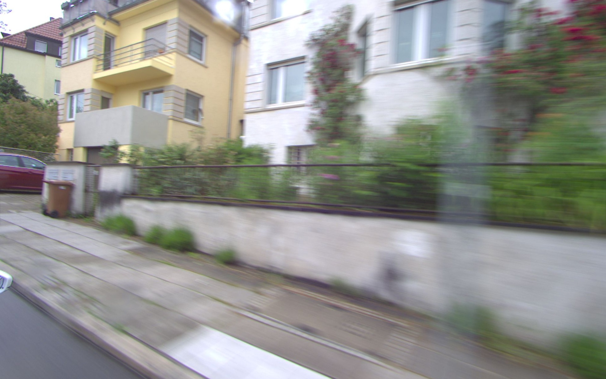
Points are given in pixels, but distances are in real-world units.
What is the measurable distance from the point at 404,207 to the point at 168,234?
14.1ft

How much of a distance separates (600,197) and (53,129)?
18697 millimetres

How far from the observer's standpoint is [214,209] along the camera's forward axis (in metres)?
5.57

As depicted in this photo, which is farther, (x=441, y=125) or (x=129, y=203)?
(x=129, y=203)

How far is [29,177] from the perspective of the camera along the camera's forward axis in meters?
11.5

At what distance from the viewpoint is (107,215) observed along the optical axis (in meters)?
7.01

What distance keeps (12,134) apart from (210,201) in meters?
14.3

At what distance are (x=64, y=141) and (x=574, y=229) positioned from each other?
2118 centimetres

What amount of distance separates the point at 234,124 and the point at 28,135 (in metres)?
9.21

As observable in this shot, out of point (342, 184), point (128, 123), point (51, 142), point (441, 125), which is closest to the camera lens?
point (441, 125)

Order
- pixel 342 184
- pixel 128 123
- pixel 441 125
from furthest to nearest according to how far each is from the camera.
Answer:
1. pixel 128 123
2. pixel 342 184
3. pixel 441 125

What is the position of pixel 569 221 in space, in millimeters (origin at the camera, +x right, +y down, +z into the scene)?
(2776, 241, 3266)

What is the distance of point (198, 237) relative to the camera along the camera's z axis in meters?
5.73

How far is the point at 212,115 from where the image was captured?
16.5 m

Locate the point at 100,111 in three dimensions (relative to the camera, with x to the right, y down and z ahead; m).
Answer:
(-9.22, -3.79, 14.11)

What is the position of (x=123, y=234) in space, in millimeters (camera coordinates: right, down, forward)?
(-3817, 748, 6558)

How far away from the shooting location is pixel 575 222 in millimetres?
3248

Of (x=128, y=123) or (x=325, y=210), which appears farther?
(x=128, y=123)

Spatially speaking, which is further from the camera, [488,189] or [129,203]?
[129,203]

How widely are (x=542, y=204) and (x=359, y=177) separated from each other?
2.40 meters

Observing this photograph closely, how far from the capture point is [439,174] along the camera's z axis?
155 inches

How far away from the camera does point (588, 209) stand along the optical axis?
124 inches

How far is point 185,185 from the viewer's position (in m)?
6.60
